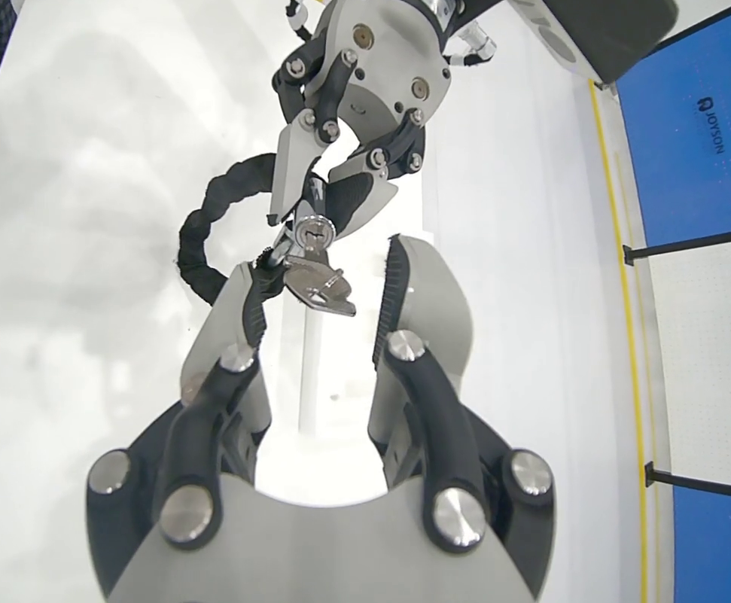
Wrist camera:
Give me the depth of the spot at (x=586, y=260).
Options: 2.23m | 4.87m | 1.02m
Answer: 2.23m
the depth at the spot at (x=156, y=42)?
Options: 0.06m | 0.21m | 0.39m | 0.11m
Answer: 0.39m
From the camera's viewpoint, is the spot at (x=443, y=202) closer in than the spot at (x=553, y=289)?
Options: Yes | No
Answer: Yes
